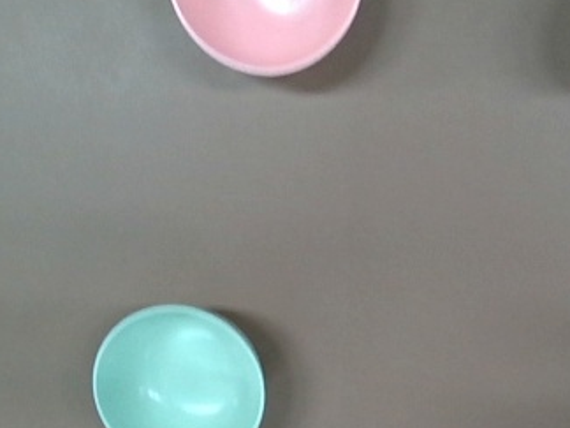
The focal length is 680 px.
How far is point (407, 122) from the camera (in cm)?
52.6
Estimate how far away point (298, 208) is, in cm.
54.5
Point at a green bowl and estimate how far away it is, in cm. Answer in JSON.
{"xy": [176, 388], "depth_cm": 57.6}
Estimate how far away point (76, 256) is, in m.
0.56
